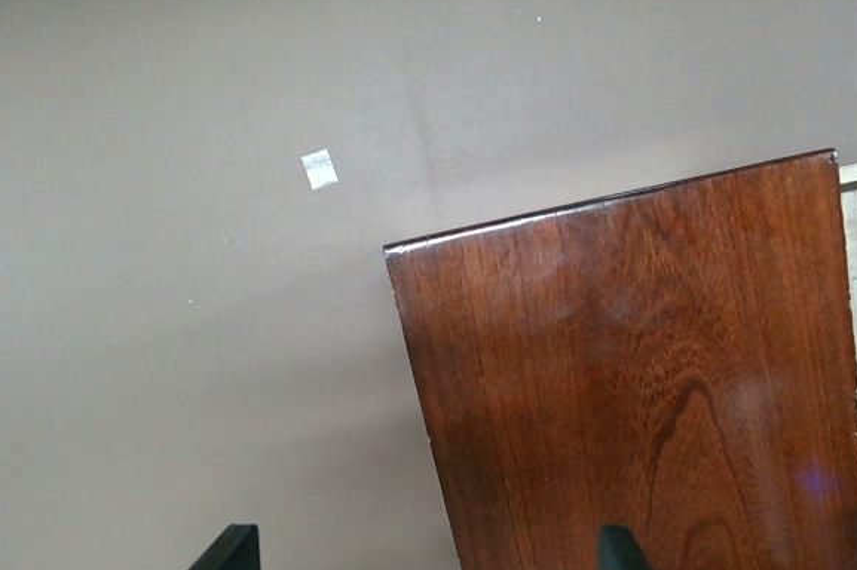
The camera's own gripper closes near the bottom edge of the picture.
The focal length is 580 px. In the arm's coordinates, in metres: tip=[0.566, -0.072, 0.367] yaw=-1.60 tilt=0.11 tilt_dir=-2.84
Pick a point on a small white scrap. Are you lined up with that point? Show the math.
Small white scrap: at (318, 164)
Going straight down, the gripper lands at: (437, 382)
Gap right in the image ~ -0.104 m
Gap up in the image ~ 0.140 m
Image right, in the arm's axes = (cos(yaw), sin(yaw)) = (cos(-1.60), sin(-1.60)) = (-0.029, -1.000)
Image up, in the arm's axes = (-sin(yaw), cos(yaw)) = (1.000, -0.029)
Move = gap right * image right + gap up * image up = -0.104 * (-0.029, -1.000) + 0.140 * (1.000, -0.029) = (0.143, 0.100) m
Target = tip + move = (0.566, -0.072) + (0.143, 0.100) = (0.709, 0.028) m
Distance to move = sqrt(0.143**2 + 0.100**2) = 0.174 m
Lined up (within 0.02 m)? 0.174 >= 0.02, so no
